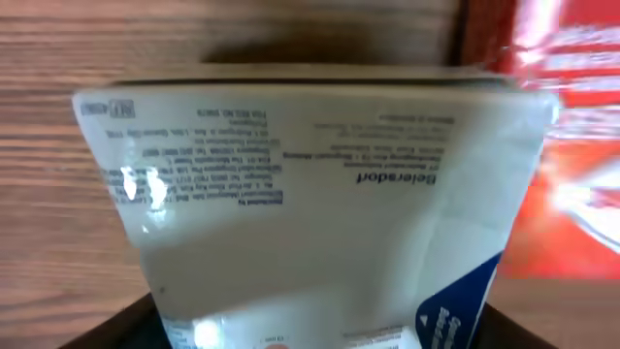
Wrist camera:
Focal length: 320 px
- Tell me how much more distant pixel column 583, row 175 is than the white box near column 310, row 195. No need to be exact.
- 2 inches
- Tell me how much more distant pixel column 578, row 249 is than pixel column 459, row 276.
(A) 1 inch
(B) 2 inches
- (B)
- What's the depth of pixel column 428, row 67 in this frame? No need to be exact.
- 4 inches
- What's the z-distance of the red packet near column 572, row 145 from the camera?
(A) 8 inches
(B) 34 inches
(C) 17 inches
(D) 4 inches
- (D)
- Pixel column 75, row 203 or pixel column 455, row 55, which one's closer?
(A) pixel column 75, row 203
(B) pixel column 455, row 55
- (B)
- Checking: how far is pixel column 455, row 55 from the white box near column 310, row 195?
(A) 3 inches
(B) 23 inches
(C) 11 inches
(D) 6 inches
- (A)
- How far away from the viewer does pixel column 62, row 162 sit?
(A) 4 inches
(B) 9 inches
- (A)
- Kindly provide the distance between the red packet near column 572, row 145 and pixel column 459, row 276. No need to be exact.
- 3 inches
